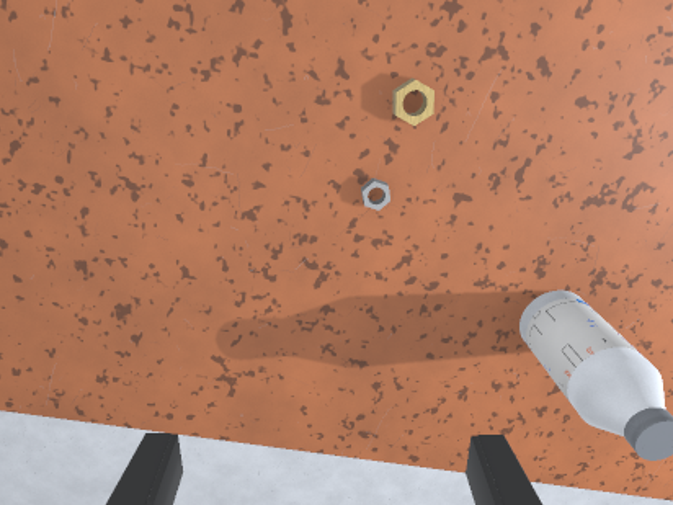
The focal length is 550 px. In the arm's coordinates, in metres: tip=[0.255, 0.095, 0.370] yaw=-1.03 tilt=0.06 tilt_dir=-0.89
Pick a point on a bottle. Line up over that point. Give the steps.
Bottle: pixel (601, 373)
Where the gripper would land: (301, 170)
Offset right in the image ≈ 0.192 m
Offset up in the image ≈ -0.108 m
Image right, in the arm's axes = (cos(yaw), sin(yaw)) = (cos(-1.03), sin(-1.03)) = (0.515, -0.857)
Image up, in the arm's axes = (-sin(yaw), cos(yaw)) = (0.857, 0.515)
Move = offset right × image right + offset up × image up = 0.192 × (0.515, -0.857) + (-0.108) × (0.857, 0.515) = (0.006, -0.220) m
Target = tip + move = (0.255, 0.095) + (0.006, -0.220) = (0.261, -0.125) m
Length of the move = √(0.006² + (-0.220)²) = 0.220 m
Lined up before moving (within 0.02 m)? 0.220 ≥ 0.02, so no
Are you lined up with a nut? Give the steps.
Nut: pixel (369, 187)
Where the gripper would land: (301, 170)
Offset right in the image ≈ 0.049 m
Offset up in the image ≈ -0.010 m
Image right, in the arm's axes = (cos(yaw), sin(yaw)) = (cos(-1.03), sin(-1.03)) = (0.515, -0.857)
Image up, in the arm's axes = (-sin(yaw), cos(yaw)) = (0.857, 0.515)
Move = offset right × image right + offset up × image up = 0.049 × (0.515, -0.857) + (-0.010) × (0.857, 0.515) = (0.017, -0.047) m
Target = tip + move = (0.255, 0.095) + (0.017, -0.047) = (0.272, 0.048) m
Length of the move = √(0.017² + (-0.047)²) = 0.050 m
Lined up (within 0.02 m)? 0.050 ≥ 0.02, so no
